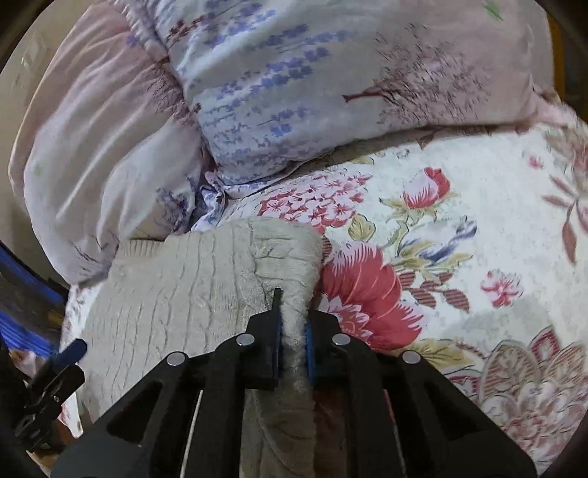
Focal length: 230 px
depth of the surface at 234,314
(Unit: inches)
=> Around 4.1 inches.
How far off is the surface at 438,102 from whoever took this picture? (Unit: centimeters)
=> Around 13.5 centimeters.
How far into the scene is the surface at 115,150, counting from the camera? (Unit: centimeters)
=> Around 17.2 centimeters.
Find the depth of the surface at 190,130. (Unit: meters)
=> Around 0.201 meters.
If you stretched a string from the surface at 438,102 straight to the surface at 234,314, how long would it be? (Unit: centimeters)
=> Around 21.7 centimeters.
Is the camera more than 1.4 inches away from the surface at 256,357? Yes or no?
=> Yes.
